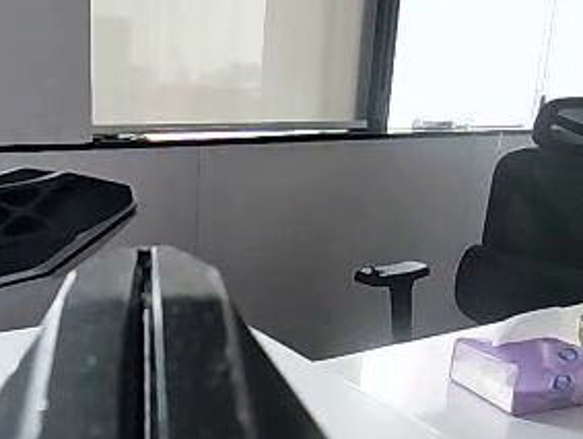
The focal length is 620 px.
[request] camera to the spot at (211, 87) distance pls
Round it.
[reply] 1.8 m.
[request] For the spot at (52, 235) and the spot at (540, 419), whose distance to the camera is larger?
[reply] It's the spot at (540, 419).
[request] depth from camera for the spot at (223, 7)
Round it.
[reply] Depth: 1.8 m.
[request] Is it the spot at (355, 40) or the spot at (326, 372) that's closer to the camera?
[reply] The closer one is the spot at (326, 372).
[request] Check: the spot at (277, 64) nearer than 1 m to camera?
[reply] no
